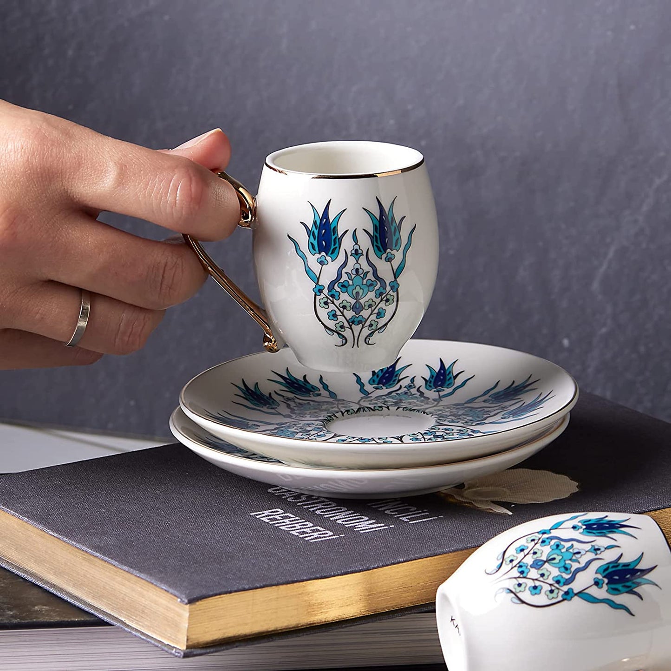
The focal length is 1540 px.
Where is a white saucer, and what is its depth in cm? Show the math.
Pixel: (349, 478)
Edge pixels: (172, 432), (559, 435)
Span in pixels = √((559 − 172)² + (435 − 432)²) = 387 px
Physical span ≈ 11.0 cm
Depth = focal length × physical span / span in pixels = 1540 × 11.0 / 387 = 43.8 cm
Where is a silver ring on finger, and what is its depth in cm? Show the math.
Pixel: (81, 319)
Edge pixels: (73, 346), (88, 292)
Span in pixels = √((88 − 73)² + (346 − 292)²) = 56 px
Physical span ≈ 1.8 cm
Depth = focal length × physical span / span in pixels = 1540 × 1.8 / 56 = 49.5 cm
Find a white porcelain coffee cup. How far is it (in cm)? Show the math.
Pixel: (339, 251)
Edge pixels: (329, 370), (348, 143)
Span in pixels = √((348 − 329)² + (370 − 143)²) = 228 px
Physical span ≈ 6.9 cm
Depth = focal length × physical span / span in pixels = 1540 × 6.9 / 228 = 46.6 cm
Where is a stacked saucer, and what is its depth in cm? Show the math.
Pixel: (375, 420)
Edge pixels: (170, 426), (570, 410)
Span in pixels = √((570 − 170)² + (426 − 410)²) = 400 px
Physical span ≈ 12.6 cm
Depth = focal length × physical span / span in pixels = 1540 × 12.6 / 400 = 48.5 cm
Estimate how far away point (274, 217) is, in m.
0.460
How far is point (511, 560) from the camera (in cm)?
38.3
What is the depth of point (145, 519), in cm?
44.4
